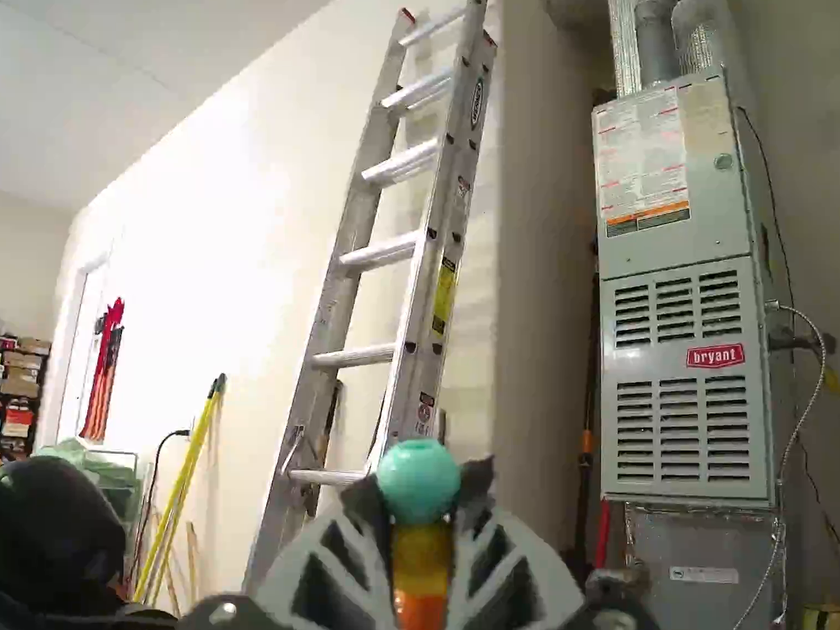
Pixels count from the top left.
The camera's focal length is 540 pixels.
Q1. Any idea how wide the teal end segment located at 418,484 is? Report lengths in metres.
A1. 0.015 m.

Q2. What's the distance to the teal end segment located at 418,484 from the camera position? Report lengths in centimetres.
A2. 9.6 cm.

